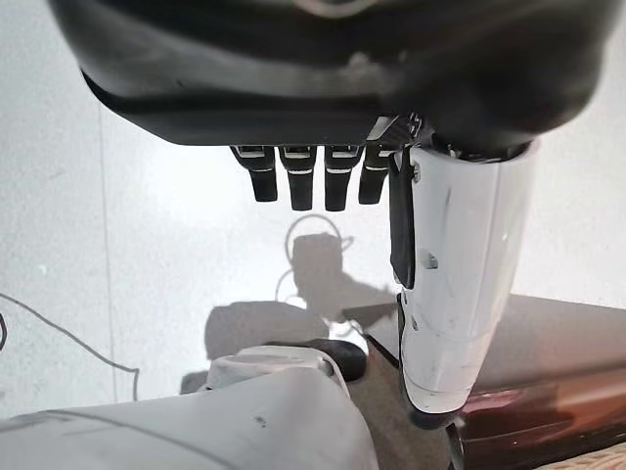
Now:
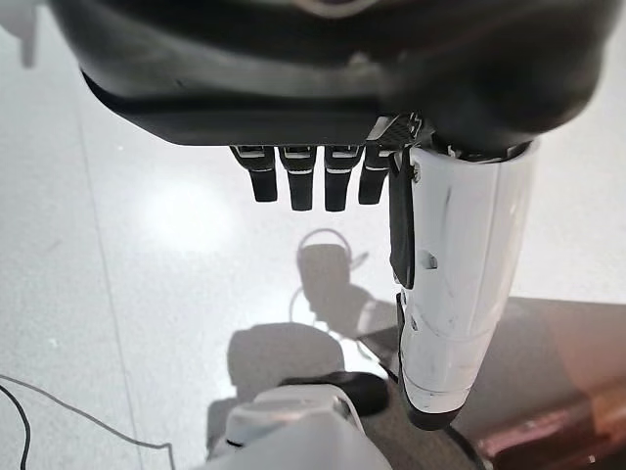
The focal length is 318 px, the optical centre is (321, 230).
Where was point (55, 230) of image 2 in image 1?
[59, 159]
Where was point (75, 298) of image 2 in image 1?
[71, 229]
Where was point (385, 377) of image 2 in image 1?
[364, 347]
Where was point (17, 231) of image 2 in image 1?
[20, 154]
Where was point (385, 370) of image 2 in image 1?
[365, 341]
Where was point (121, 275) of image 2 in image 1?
[119, 214]
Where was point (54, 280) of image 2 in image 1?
[52, 208]
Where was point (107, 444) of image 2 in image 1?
[84, 372]
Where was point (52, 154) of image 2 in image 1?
[65, 83]
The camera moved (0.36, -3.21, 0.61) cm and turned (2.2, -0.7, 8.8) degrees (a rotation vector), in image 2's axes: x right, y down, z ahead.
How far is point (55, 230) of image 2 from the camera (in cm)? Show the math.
Same point in image 1: (59, 159)
Lens distortion: small
Without the rotation = (59, 159) rotated by (-2.2, 0.7, -8.8) degrees = (60, 212)
Parallax in y = 212 − 230 = -18 px
Pixels from centre = 212 − 230 = -18 px
Depth = (focal length × move down − pixels from centre × move ahead) ÷ parallax = (318 × (-3.21) − (-18) × 0.61) ÷ (-18) = (-1020.78 − (-10.98)) ÷ (-18) = -1009.8 ÷ (-18) = 56.1 cm
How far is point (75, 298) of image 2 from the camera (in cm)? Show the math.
Same point in image 1: (71, 229)
Lens distortion: small
Without the rotation = (71, 229) rotated by (-2.2, 0.7, -8.8) degrees = (80, 279)
Parallax in y = 279 − 298 = -19 px
Pixels from centre = 279 − 230 = 49 px
Depth = (focal length × move down − pixels from centre × move ahead) ÷ parallax = (318 × (-3.21) − 49 × 0.61) ÷ (-19) = (-1020.78 − 29.89) ÷ (-19) = -1050.67 ÷ (-19) = 55.3 cm
